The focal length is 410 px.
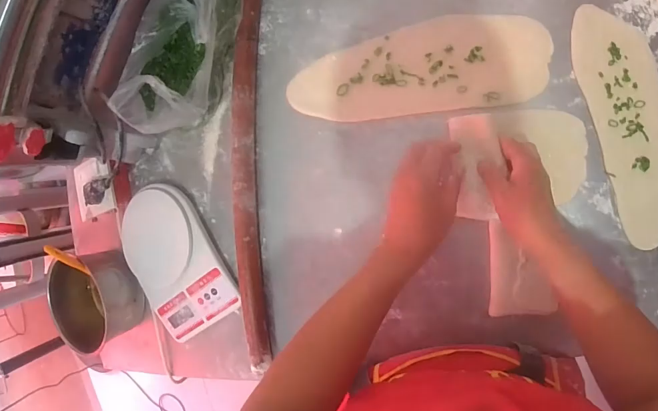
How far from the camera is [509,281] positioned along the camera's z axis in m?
0.445

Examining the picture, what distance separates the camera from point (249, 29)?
50.4 centimetres

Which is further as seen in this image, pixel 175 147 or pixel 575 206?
pixel 175 147

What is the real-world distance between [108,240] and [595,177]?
76.8cm

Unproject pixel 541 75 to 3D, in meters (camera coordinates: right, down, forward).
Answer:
(0.251, -0.164, 0.433)

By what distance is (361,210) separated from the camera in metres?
0.503

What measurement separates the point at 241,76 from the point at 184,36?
0.468 feet

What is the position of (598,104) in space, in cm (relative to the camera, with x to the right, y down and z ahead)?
(32.4, -13.2, 41.4)

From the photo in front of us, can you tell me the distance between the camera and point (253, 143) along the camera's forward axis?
526mm

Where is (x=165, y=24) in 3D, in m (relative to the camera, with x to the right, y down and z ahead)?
(-0.237, -0.242, 0.493)

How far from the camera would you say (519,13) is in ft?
1.431

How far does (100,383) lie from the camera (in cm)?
161.5

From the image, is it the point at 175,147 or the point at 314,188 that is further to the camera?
the point at 175,147

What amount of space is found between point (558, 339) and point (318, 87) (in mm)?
455

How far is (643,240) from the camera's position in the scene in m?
0.412

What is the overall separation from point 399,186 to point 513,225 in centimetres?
11.8

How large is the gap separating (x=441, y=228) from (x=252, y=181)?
259 millimetres

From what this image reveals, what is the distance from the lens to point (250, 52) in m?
0.508

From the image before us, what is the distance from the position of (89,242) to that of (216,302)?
29.9 cm

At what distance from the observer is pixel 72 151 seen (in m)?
0.418
